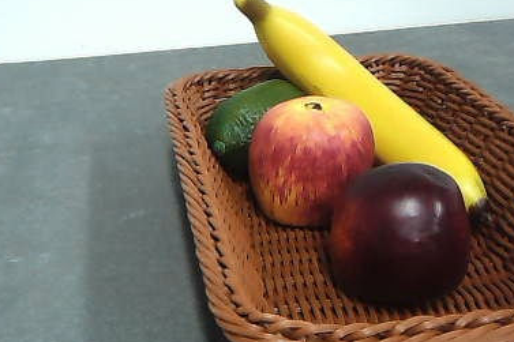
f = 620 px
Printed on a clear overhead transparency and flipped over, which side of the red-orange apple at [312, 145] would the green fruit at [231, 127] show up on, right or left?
Right
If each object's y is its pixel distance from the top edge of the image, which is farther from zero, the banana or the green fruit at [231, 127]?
The green fruit
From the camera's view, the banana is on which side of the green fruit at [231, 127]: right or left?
Right
